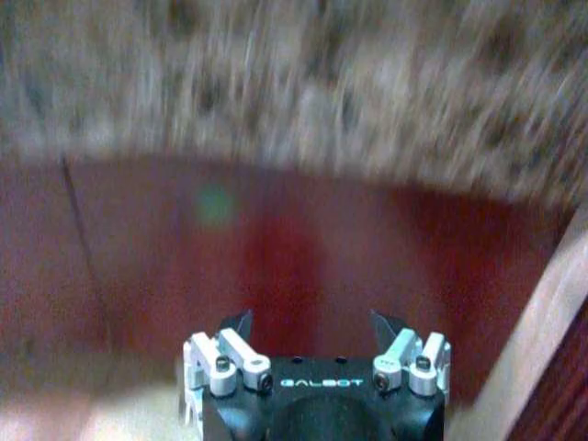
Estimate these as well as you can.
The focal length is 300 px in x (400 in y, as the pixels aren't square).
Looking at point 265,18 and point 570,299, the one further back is point 570,299.
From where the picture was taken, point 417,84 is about 33.8 centimeters away.
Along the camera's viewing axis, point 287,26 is 32.0 centimeters out.
